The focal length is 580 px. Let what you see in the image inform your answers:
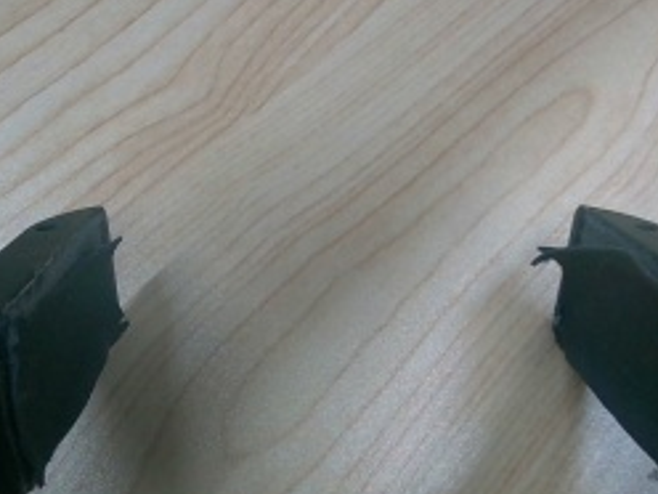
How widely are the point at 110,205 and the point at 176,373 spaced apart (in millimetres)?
36

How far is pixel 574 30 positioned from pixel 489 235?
2.33 inches

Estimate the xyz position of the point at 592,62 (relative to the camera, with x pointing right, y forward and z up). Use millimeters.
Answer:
(59, 132, 41)

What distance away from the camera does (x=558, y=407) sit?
9.9 cm

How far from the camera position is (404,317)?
0.104 m

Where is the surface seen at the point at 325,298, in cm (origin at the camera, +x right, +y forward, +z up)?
(-0.1, 10.5, -0.9)

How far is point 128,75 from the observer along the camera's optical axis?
0.123m

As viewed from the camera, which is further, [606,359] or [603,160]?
[603,160]

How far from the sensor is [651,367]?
0.241ft

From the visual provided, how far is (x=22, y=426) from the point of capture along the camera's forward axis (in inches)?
2.46

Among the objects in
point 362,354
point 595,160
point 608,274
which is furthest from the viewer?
point 595,160

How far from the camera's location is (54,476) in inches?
3.52

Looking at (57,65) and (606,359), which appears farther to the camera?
(57,65)

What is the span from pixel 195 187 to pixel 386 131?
0.134 feet

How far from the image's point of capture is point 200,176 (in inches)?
4.48

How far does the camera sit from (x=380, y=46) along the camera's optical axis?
0.429ft

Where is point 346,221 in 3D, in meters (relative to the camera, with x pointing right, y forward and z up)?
(0.003, 0.112, 0.005)

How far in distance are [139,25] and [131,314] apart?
6.9 cm

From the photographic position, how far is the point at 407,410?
9.8cm

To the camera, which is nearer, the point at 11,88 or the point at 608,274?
the point at 608,274

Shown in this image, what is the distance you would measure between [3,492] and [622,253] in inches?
3.22

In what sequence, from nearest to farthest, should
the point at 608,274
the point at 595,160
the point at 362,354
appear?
1. the point at 608,274
2. the point at 362,354
3. the point at 595,160
